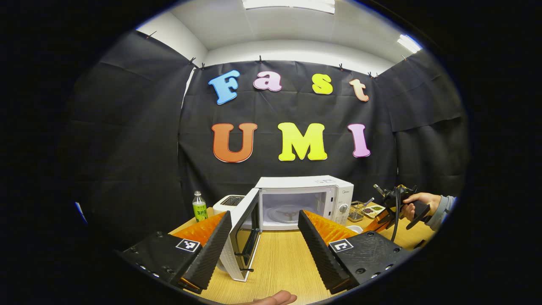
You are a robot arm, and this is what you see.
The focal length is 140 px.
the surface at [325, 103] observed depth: 911 millimetres
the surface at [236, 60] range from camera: 932 millimetres
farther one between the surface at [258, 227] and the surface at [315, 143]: the surface at [315, 143]
